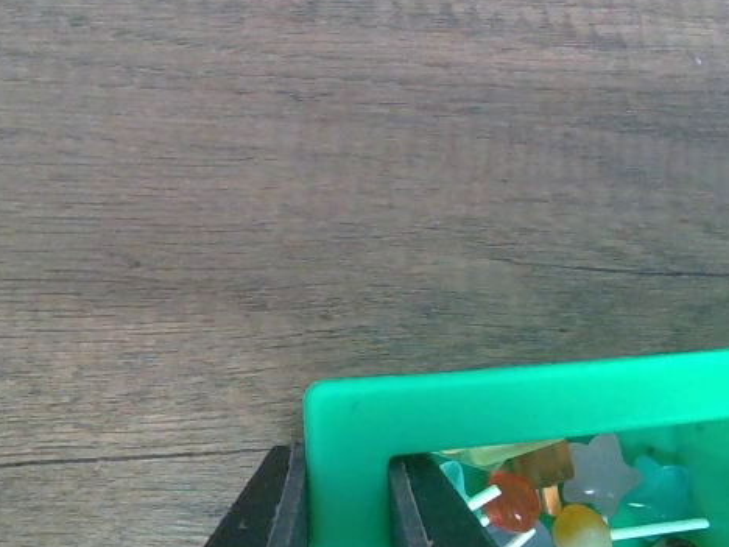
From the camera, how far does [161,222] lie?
0.153 metres

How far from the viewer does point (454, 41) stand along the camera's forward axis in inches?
6.85

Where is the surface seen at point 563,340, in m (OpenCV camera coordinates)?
(0.055, 0.019, 0.171)

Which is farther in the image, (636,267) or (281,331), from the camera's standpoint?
(636,267)

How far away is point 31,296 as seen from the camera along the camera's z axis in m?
0.146

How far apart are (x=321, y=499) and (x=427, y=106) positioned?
0.122 meters

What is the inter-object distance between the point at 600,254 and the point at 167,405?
0.125 meters

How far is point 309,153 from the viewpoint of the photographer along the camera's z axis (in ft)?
0.533

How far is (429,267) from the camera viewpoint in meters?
0.166

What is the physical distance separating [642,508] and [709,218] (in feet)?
0.284

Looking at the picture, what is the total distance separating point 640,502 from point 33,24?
0.665 ft

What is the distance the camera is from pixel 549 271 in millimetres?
173

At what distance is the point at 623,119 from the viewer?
18.2 centimetres

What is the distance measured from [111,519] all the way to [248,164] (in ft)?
0.307

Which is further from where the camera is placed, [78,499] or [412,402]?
[78,499]

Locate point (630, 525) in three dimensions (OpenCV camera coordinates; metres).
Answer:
(0.071, 0.067, 0.165)

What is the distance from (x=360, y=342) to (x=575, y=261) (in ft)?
0.217

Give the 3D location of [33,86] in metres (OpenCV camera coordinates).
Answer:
(-0.084, -0.047, 0.150)

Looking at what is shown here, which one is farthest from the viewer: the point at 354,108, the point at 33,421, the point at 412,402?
the point at 354,108

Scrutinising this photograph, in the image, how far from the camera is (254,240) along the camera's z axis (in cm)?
15.8

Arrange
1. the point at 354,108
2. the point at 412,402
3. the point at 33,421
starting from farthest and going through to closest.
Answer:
the point at 354,108
the point at 33,421
the point at 412,402

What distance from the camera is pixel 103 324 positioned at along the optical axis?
0.487 feet

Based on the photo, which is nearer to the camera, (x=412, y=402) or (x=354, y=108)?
(x=412, y=402)
